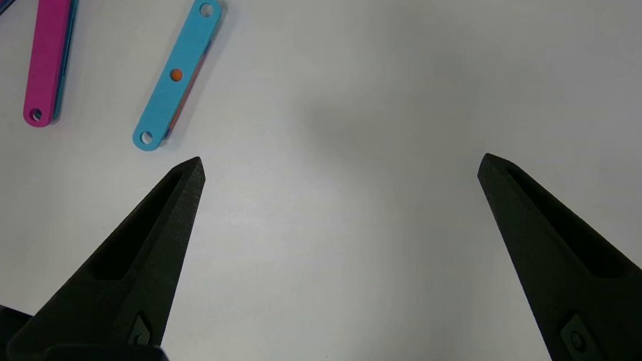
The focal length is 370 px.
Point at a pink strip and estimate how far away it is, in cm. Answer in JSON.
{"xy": [42, 85], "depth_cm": 26.5}
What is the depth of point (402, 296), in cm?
29.2
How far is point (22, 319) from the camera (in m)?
0.377
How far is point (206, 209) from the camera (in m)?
0.287
